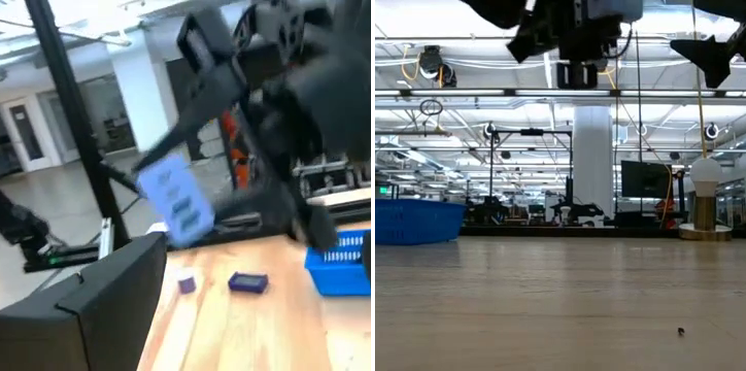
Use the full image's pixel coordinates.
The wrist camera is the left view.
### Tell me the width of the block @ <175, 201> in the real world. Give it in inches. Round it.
1 in

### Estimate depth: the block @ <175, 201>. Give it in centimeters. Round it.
19 cm

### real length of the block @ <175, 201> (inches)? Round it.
2 in

